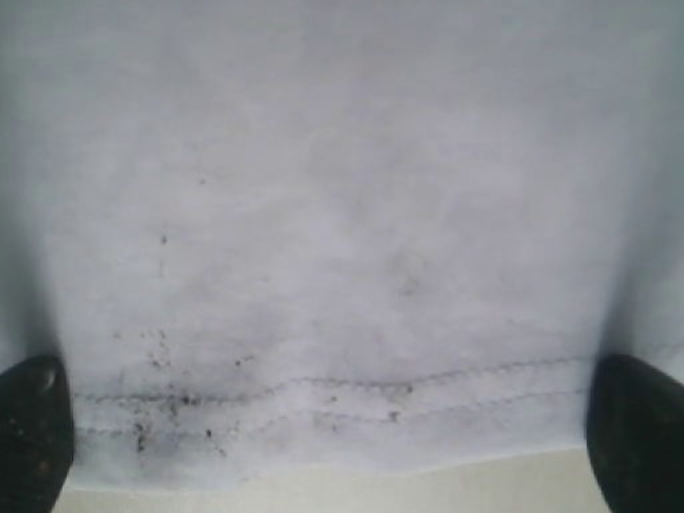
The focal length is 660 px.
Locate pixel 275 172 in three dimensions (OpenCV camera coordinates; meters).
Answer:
(-0.011, -0.014, 0.105)

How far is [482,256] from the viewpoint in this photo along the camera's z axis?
0.11 metres

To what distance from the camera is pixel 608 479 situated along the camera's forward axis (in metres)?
0.12

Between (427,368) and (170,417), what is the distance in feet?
0.15

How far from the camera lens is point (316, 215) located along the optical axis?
10.8 centimetres

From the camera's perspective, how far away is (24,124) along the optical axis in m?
0.10

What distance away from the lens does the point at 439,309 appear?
0.380 ft

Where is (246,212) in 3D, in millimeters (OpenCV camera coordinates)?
(-16, -7, 107)

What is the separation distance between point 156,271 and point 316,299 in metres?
0.03

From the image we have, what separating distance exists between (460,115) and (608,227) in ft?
0.10

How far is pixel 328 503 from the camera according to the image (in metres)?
0.14

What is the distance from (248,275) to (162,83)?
0.112ft

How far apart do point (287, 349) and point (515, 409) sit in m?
0.04

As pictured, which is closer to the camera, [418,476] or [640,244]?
[640,244]

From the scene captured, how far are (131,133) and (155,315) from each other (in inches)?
1.22

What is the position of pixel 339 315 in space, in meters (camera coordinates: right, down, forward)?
(0.000, 0.010, 0.115)

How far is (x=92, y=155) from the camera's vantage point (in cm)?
10.1

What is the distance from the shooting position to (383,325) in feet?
0.38

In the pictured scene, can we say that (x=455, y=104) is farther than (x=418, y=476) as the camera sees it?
No

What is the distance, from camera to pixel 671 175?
10.8 cm
